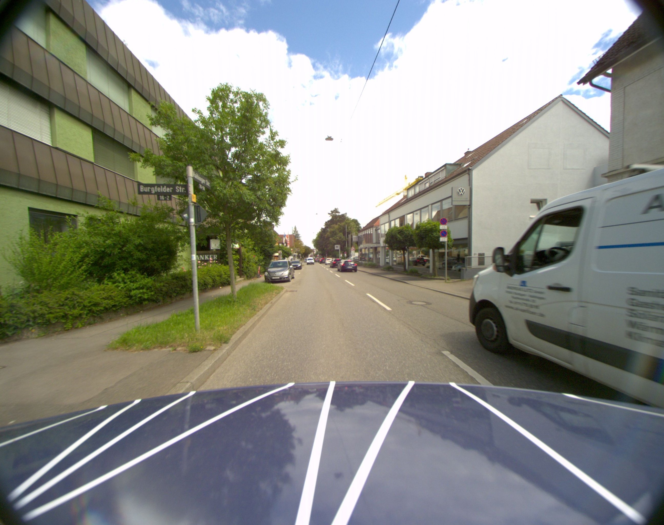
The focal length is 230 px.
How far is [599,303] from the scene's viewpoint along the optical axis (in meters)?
2.15

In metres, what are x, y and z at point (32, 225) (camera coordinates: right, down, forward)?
(-9.11, -1.18, 7.05)

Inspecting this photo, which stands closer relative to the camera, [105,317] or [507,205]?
[105,317]

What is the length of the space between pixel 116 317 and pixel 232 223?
395cm

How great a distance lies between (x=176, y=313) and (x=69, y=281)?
260 centimetres

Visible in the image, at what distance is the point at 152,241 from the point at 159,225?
69 cm

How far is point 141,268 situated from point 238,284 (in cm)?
934

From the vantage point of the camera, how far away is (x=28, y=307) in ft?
15.2

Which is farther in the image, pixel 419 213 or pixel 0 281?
pixel 419 213

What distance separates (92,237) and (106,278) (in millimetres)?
1144

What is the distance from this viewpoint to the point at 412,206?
2466cm

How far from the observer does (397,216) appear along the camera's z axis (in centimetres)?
2876

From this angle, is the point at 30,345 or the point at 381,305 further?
the point at 381,305

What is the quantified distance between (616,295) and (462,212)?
1954 centimetres

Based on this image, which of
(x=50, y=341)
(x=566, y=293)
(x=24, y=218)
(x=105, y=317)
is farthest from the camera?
(x=24, y=218)

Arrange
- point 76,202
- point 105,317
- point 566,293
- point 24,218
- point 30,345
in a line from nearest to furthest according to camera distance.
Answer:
point 566,293
point 30,345
point 105,317
point 24,218
point 76,202

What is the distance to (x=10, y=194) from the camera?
614 cm

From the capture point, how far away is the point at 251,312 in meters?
6.77

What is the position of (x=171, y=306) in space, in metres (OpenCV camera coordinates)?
(-5.89, 1.49, 8.49)

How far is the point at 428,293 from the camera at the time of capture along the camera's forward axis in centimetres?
1073

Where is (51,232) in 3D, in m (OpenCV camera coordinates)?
(-9.02, -1.03, 7.46)

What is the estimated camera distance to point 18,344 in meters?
4.36

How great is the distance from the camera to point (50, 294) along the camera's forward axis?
519 cm
